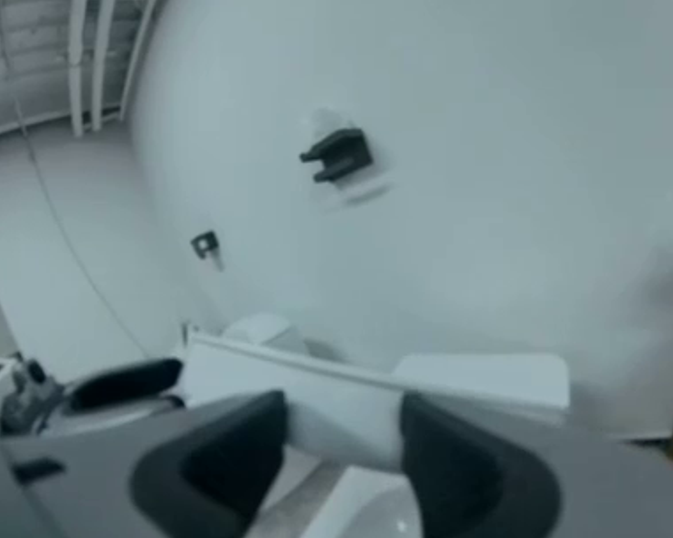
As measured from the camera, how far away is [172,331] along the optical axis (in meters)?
2.237

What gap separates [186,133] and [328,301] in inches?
48.52

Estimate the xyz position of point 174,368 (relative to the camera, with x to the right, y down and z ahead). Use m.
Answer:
(-0.140, 0.087, 0.203)

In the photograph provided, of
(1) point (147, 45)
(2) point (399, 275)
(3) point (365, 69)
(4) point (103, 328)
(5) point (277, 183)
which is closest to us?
(3) point (365, 69)

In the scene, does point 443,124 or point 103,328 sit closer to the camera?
point 443,124

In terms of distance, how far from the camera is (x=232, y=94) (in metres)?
0.929

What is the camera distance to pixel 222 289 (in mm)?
1743

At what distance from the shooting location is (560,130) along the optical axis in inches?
15.09

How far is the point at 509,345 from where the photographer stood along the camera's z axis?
0.630m

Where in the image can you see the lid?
[351, 391]

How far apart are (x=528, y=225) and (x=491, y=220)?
83 millimetres

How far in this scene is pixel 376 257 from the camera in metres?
0.803

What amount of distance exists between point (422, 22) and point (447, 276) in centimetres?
62.7

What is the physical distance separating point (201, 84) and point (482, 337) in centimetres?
155.2

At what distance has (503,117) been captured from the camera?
0.444 meters

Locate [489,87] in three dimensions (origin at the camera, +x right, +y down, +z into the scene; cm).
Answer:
(31.3, -37.0, 43.3)

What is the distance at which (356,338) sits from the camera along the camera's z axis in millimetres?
1017

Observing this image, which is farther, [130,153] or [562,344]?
[130,153]
